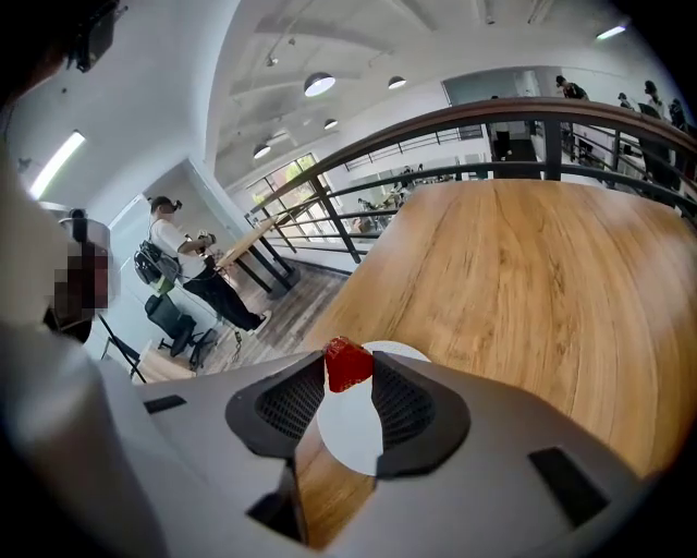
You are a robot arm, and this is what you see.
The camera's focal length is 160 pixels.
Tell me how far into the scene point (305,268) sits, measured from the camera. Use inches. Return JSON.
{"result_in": 83.6}
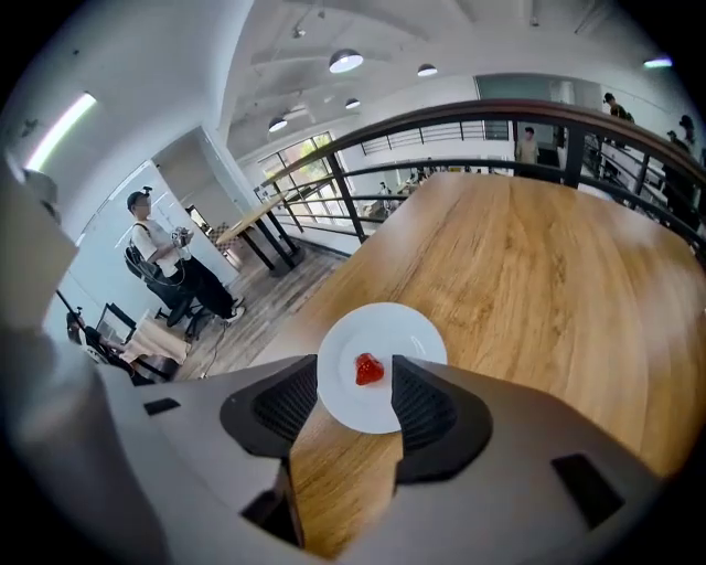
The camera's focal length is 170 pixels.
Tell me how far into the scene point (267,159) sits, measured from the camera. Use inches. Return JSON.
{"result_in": 164.7}
